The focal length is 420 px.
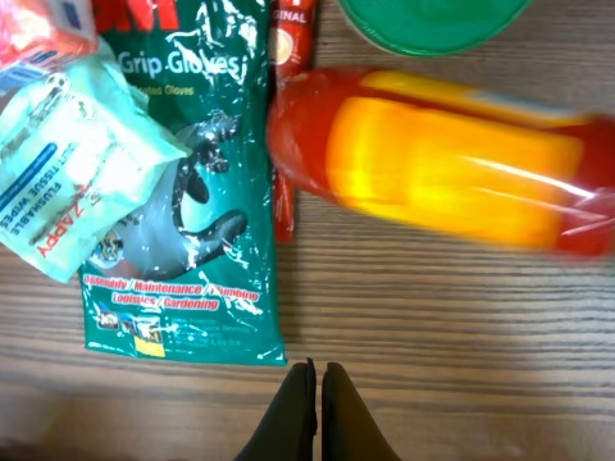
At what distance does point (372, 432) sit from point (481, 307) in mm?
224

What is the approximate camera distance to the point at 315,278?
264 mm

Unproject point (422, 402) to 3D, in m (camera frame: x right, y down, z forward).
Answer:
(0.084, 0.126, 0.300)

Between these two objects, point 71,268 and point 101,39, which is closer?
point 101,39

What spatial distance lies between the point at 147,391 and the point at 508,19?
329mm

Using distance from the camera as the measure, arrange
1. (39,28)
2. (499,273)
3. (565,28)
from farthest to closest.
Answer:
(499,273)
(565,28)
(39,28)

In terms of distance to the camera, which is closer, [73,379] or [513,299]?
[513,299]

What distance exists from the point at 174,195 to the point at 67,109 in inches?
2.54

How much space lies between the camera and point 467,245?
9.63 inches

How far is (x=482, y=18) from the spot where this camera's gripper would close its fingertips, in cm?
11.6

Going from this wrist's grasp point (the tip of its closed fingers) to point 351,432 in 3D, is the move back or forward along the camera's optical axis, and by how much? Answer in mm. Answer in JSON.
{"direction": "back", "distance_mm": 33}

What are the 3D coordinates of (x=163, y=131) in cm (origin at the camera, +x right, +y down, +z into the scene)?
(-7.1, -4.9, 20.6)

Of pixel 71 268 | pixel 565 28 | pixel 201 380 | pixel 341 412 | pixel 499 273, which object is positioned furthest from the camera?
pixel 201 380

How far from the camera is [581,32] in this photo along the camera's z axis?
0.19 metres

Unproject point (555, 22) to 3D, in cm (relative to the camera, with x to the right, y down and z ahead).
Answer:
(11.8, -9.9, 19.3)

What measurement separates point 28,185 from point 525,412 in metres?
0.35

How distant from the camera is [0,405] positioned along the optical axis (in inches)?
13.56

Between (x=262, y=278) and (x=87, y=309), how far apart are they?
124 millimetres

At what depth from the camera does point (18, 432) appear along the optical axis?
0.36m

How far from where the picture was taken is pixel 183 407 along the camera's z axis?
12.84 inches

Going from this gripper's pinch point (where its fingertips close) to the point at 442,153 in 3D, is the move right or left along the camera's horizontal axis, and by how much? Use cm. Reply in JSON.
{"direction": "right", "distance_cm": 3.8}

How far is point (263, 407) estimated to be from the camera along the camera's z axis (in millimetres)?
318

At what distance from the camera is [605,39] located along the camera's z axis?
193 mm

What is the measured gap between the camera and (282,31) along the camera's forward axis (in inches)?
7.77

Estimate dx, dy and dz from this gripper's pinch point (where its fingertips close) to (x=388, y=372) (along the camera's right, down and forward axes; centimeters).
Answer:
(5.5, 6.5, 19.6)

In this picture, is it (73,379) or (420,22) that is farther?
(73,379)

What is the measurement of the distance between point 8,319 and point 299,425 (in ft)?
1.06
